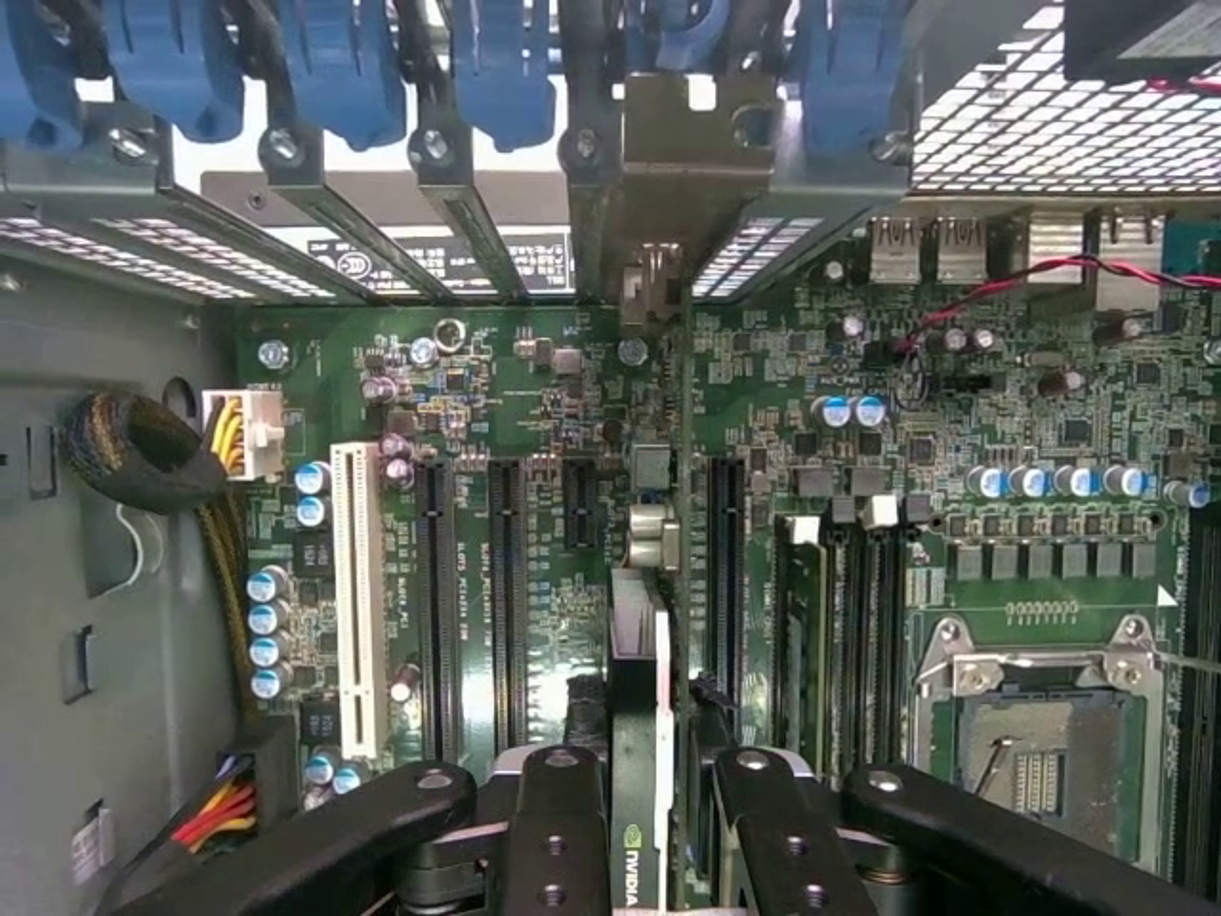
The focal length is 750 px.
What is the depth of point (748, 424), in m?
0.216
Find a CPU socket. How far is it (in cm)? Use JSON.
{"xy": [1040, 733], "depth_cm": 22.3}
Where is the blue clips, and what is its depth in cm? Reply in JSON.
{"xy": [508, 65], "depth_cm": 8.9}
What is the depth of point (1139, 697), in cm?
22.4
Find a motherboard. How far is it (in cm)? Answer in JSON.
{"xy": [516, 401], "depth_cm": 21.4}
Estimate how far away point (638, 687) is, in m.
0.135
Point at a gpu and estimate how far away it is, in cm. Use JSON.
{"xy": [640, 689], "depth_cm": 13.5}
